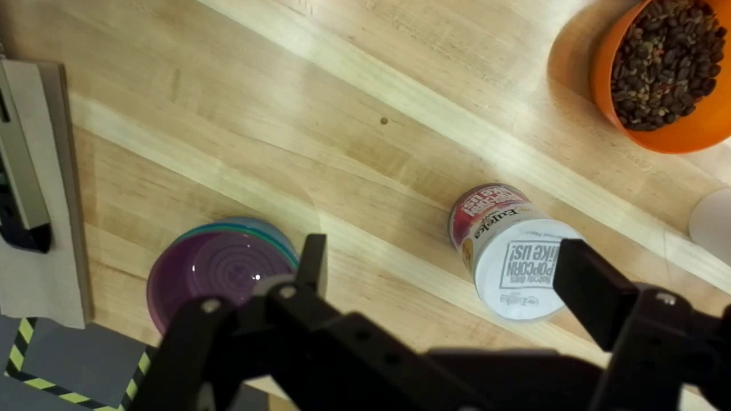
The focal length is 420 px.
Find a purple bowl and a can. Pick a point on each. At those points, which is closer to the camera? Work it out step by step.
Purple bowl: pixel (214, 264), depth ≈ 35.1 cm
Can: pixel (506, 236), depth ≈ 27.4 cm
Compare the depths: 27.4 < 35.1
Closer: can
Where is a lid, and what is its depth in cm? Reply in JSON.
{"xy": [516, 261], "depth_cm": 28.1}
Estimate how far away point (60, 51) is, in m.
0.320
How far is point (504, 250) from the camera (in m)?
0.277
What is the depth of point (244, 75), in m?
0.326
